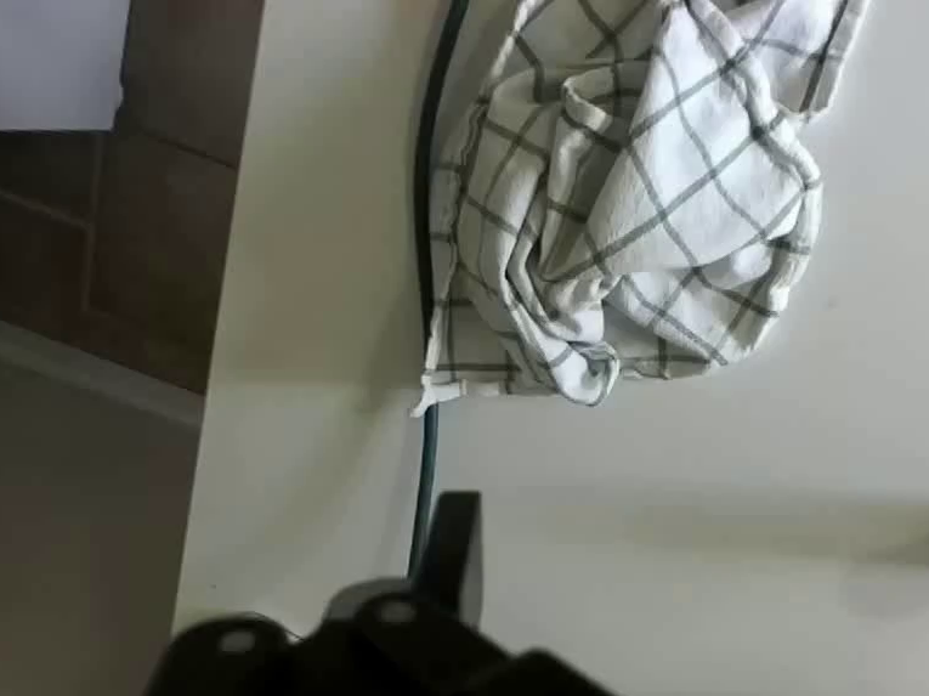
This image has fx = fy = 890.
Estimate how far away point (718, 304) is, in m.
0.492
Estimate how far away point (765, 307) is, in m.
0.481
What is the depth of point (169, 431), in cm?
146.9
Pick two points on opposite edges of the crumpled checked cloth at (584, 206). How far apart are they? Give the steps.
True size ≈ 22.0 cm
Edges: (414, 206), (821, 206)
Size in the image = 821 - 414 = 407 px
